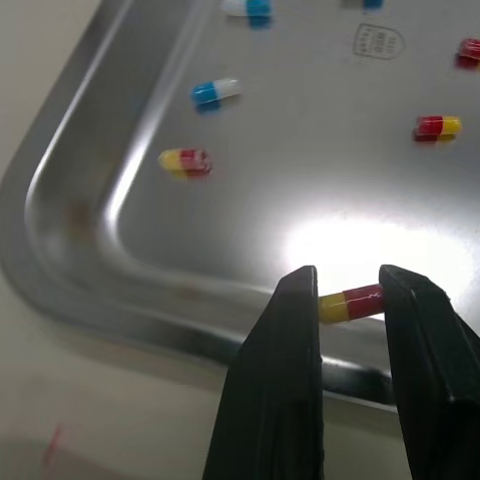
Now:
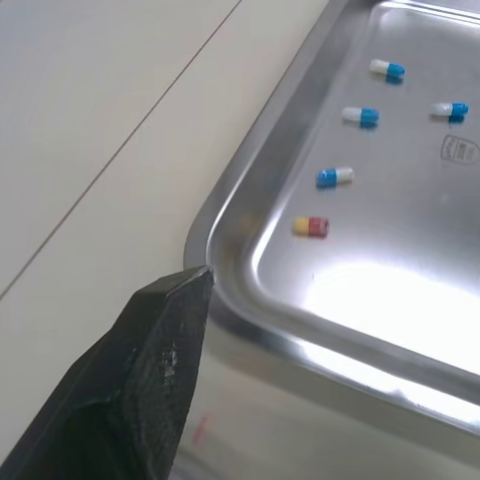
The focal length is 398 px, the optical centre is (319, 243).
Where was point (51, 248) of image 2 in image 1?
out of view
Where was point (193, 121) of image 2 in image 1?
[23, 37]
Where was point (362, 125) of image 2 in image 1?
[251, 21]
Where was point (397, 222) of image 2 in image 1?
[300, 144]
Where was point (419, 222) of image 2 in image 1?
[328, 141]
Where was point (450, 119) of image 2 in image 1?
[365, 3]
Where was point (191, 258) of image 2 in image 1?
[2, 223]
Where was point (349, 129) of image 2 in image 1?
[234, 28]
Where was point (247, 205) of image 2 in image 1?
[92, 143]
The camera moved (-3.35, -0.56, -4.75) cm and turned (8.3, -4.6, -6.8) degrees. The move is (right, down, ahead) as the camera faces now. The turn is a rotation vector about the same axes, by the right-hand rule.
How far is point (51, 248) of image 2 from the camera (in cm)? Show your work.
Match in image 1: out of view, so can't triangulate
Estimated depth ≈ 21.9 cm
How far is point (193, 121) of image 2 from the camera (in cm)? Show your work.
Match in image 1: (23, 37)
Lens distortion: too large to triangulate
Estimated depth ≈ 26.1 cm
